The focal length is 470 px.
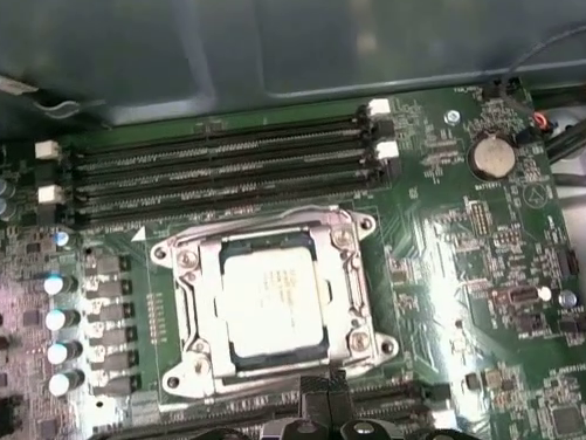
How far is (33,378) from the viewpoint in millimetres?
199

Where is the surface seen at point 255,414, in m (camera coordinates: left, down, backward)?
(0.016, 0.082, -0.197)

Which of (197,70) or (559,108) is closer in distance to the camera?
(197,70)

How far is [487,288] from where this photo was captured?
0.699 feet

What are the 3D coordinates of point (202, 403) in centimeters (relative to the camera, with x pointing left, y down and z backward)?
(3.8, 7.8, -19.8)

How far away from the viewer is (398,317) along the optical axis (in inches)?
8.22

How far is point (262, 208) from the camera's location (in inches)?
8.41

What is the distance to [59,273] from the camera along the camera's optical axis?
20.7 cm

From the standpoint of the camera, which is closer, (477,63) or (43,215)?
(43,215)

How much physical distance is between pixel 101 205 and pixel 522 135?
0.658 ft

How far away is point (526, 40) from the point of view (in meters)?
0.20

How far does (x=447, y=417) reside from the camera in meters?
0.20

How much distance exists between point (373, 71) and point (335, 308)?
10.7cm

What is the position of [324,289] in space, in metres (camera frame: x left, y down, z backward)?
(-0.014, 0.030, -0.204)

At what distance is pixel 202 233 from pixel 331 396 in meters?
0.10

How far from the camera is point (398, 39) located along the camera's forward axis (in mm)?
183

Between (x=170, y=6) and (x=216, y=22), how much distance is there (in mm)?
17

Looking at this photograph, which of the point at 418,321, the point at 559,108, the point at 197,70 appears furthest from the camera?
the point at 559,108

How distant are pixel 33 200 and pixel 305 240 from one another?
0.413 feet

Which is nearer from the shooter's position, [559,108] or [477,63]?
[477,63]

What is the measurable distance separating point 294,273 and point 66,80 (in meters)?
0.12

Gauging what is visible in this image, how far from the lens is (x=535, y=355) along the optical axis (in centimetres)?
20.8

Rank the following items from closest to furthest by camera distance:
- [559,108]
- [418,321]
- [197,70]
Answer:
[197,70] < [418,321] < [559,108]
